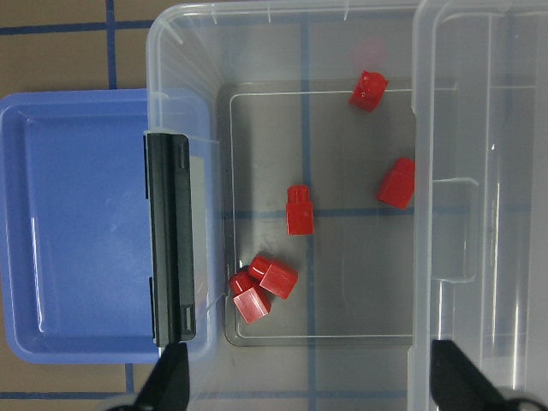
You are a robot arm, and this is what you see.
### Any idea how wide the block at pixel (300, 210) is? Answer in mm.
The block at pixel (300, 210): about 30 mm.

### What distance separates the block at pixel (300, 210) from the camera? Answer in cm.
That's 45.6 cm.

